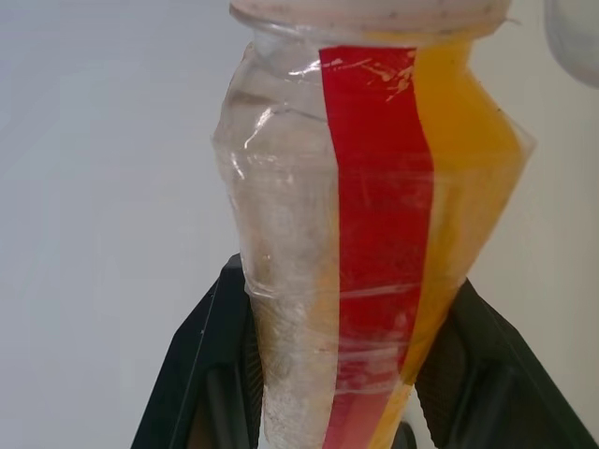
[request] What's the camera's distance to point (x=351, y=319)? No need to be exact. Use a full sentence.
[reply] The z-distance from the camera to point (x=351, y=319) is 6 cm.
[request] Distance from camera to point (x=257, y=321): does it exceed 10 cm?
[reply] nope
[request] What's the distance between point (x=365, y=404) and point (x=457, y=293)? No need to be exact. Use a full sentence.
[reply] The estimated distance from point (x=457, y=293) to point (x=365, y=404) is 3 cm.
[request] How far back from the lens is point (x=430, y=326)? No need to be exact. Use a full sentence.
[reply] In camera coordinates, point (x=430, y=326) has a depth of 7 cm.
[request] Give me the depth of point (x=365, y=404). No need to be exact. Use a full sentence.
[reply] The distance between the lens and point (x=365, y=404) is 7 cm.
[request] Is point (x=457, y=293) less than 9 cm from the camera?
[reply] yep
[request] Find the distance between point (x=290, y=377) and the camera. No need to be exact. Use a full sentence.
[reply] In this image, the depth of point (x=290, y=377) is roughly 7 cm.
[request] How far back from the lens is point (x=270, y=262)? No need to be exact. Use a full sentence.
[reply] The depth of point (x=270, y=262) is 6 cm.
